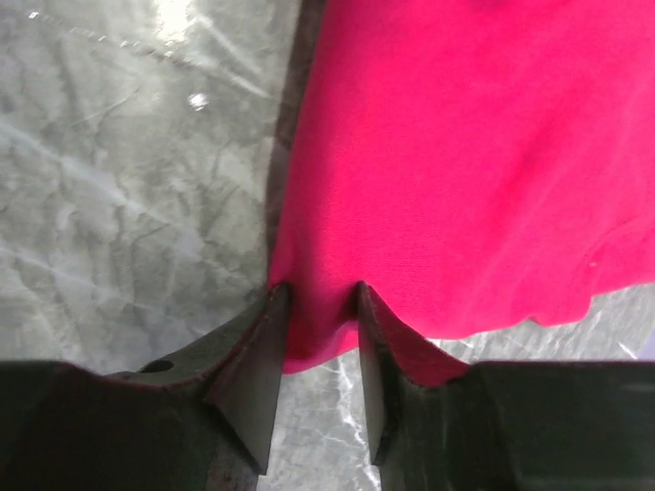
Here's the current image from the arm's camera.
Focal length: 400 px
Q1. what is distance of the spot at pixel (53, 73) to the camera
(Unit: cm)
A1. Approx. 9.9 centimeters

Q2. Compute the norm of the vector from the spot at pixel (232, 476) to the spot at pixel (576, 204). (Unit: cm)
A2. Approx. 19.2 centimeters

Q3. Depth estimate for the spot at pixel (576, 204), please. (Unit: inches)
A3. Approx. 7.7 inches

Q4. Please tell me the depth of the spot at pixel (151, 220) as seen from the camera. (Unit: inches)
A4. Approx. 4.8 inches

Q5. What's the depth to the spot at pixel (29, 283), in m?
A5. Approx. 0.113 meters

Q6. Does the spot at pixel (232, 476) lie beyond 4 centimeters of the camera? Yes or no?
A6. Yes

